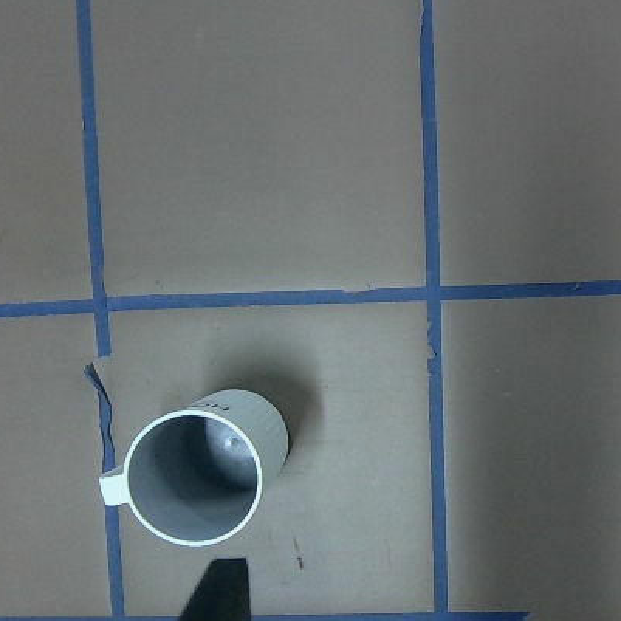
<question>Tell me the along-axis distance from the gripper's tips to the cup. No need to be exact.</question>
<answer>Still 343 mm.</answer>
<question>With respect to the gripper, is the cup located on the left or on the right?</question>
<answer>Left, that's it.</answer>
